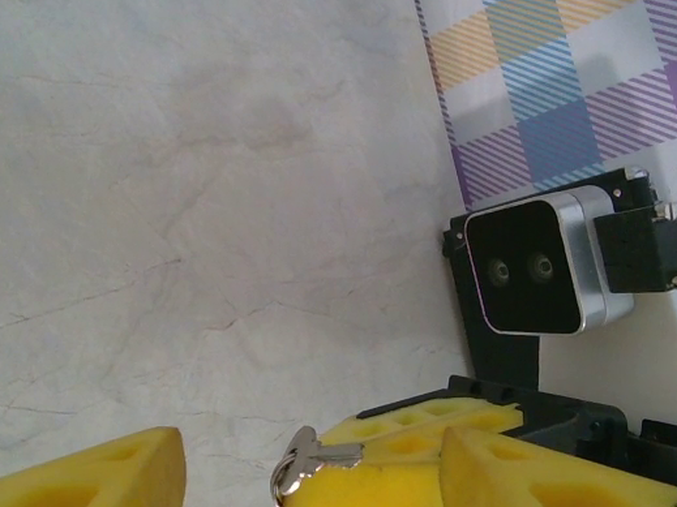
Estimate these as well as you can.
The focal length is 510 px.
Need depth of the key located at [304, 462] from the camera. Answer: 12.0 centimeters.
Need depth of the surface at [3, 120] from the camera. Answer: 24.3 centimeters.
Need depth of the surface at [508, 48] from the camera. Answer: 73.1 centimeters.
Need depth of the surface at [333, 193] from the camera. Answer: 45.8 centimeters.
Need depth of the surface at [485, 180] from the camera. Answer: 73.4 centimeters.
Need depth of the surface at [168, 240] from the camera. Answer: 30.6 centimeters.
